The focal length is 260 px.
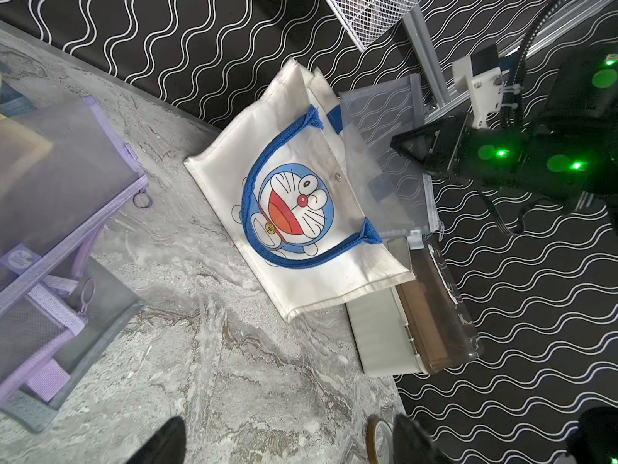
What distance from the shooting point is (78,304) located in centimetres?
23.4

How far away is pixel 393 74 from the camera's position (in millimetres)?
615

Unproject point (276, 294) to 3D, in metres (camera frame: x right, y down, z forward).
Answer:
(-0.056, 0.098, 0.440)

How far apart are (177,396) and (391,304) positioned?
0.371m

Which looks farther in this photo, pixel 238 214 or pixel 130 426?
pixel 238 214

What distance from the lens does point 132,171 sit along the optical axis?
0.308m

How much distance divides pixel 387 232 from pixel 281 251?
157 mm

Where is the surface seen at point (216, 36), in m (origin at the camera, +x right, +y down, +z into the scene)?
(-0.153, -0.299, 0.401)

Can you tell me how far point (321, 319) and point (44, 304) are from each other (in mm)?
425

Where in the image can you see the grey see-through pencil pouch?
[380,121]

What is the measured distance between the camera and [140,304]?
0.277 metres

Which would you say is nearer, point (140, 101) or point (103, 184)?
point (103, 184)

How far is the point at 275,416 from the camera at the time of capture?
377 millimetres

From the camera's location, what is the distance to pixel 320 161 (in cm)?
35.1

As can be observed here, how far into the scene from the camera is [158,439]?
0.075m

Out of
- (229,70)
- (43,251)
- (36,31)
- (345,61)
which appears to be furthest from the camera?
(345,61)

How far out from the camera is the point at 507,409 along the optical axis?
1.921ft

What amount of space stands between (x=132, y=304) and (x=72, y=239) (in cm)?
8.5
